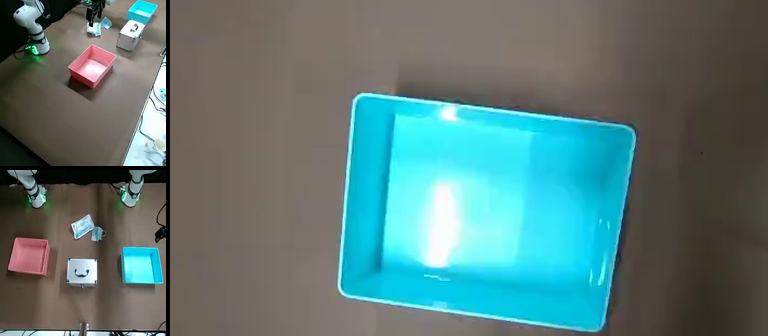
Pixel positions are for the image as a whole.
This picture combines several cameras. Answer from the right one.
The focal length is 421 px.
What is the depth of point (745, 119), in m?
0.550
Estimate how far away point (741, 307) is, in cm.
58.1
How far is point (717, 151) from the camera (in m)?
0.557
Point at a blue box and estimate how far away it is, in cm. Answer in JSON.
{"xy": [486, 211], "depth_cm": 57.6}
